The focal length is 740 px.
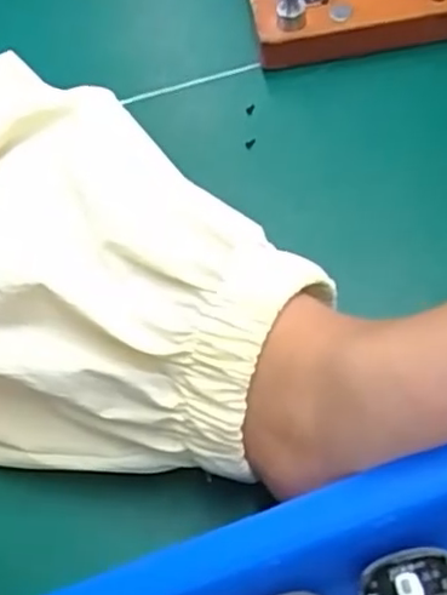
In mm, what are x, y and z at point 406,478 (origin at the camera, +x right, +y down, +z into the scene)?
(41, 40, 167)

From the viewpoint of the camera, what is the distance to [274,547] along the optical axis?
0.169 metres

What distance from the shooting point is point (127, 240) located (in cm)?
19.8

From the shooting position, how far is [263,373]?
0.599 ft

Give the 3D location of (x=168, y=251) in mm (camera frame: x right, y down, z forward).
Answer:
(-15, -12, 195)

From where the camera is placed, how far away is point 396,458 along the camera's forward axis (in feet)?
0.548

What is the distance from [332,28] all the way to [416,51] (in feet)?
0.126

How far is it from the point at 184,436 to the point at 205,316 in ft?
0.110

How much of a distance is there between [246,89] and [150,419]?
6.66 inches

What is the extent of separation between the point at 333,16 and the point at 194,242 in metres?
0.157

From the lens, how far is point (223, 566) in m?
0.171

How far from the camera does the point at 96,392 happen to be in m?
0.198

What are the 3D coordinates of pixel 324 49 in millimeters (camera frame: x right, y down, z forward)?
(42, -105, 310)

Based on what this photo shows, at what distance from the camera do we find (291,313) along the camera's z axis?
0.185 m

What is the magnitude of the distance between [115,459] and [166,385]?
33 mm

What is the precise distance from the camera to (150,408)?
19.8 cm

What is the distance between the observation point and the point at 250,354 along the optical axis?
0.183 metres
